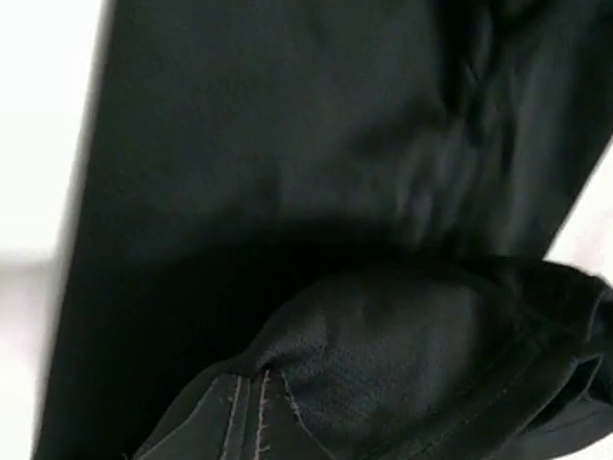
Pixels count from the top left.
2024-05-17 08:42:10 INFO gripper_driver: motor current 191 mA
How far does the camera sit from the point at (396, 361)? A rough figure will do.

19 centimetres

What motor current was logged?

The logged motor current was 191 mA.

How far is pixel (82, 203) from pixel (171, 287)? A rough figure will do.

4 centimetres

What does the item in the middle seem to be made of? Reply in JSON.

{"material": "fabric"}

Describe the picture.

A close-up of dark fabric, with a folded, seamed part in front and a bright white background at the edges.

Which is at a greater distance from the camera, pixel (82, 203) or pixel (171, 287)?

pixel (171, 287)

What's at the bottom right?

Dark, folded item with stitched seams

